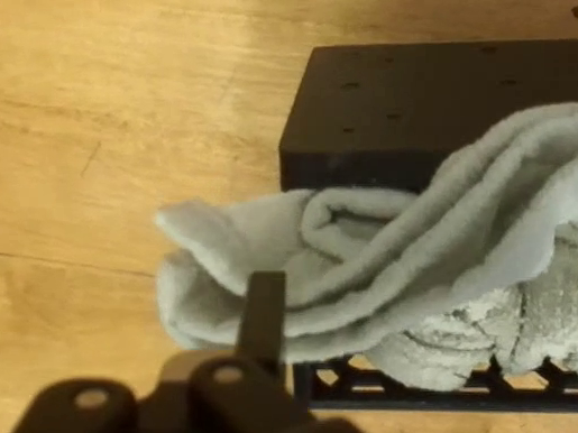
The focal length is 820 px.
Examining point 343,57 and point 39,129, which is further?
point 39,129

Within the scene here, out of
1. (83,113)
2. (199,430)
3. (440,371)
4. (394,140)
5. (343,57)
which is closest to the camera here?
(199,430)

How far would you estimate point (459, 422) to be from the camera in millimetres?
394

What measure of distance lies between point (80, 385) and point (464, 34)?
24.9 cm

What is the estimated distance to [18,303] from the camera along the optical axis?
0.393m

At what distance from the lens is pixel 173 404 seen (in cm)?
12.2

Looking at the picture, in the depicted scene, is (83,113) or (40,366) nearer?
(83,113)

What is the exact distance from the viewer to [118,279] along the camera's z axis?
383 mm

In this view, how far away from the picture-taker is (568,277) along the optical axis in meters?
0.233

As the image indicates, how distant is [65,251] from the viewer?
38.0 centimetres

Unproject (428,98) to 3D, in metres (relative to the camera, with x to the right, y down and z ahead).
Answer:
(0.042, -0.036, 0.249)

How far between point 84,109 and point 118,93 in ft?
0.055

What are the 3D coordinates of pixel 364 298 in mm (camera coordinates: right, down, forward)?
(16, 18, 177)

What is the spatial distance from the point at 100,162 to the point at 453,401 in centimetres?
19.2

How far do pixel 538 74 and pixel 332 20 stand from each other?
0.301 feet

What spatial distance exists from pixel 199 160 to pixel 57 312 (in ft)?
0.345

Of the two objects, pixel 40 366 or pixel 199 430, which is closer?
pixel 199 430

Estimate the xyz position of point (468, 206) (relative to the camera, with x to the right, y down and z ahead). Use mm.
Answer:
(38, -2, 174)

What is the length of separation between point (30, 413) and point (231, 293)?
0.081 meters

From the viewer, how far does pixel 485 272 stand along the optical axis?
0.573 feet

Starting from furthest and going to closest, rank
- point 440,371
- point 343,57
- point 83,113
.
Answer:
point 83,113
point 343,57
point 440,371

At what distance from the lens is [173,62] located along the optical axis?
0.340 metres

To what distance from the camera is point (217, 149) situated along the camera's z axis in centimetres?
35.3
